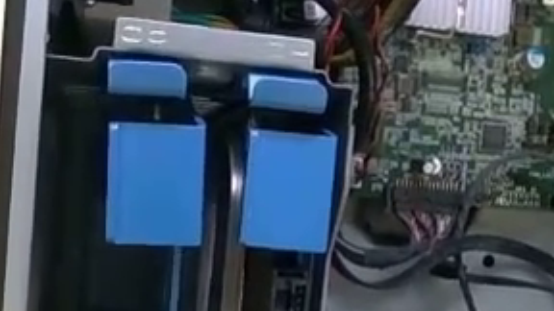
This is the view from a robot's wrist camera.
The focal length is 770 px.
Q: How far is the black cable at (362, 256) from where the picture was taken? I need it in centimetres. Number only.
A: 30.9
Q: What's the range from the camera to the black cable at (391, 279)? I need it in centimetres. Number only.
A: 31.8
